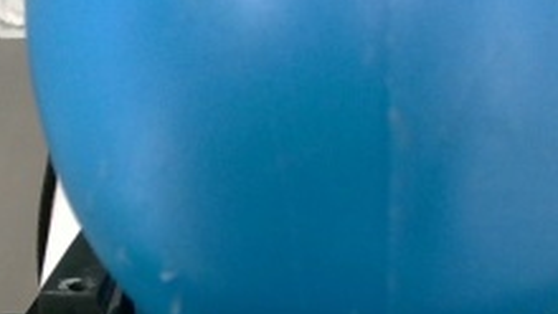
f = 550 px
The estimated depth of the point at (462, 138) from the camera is 4.6 cm.
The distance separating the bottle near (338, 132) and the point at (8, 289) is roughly 115.4 cm.
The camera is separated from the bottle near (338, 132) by 4.4 cm.
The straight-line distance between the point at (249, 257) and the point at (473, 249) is 1.9 cm.
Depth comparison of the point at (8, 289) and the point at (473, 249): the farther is the point at (8, 289).
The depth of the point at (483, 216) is 4.8 cm.
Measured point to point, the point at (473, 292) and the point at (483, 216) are 0.7 cm apart.
